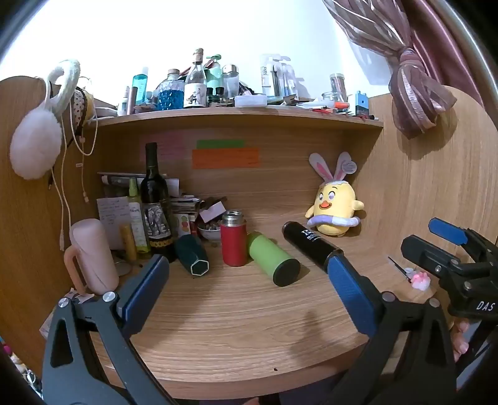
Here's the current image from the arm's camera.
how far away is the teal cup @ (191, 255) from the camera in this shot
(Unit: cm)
About 39.0 cm from the camera.

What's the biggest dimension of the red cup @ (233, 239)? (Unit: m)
around 0.134 m

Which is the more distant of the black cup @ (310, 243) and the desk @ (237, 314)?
The black cup, by depth.

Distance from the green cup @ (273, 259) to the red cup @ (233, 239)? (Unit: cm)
I get 10.2 cm.

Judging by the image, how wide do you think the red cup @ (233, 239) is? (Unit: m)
About 0.059 m.

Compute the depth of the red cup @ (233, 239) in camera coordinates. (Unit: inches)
Close to 16.4 in.

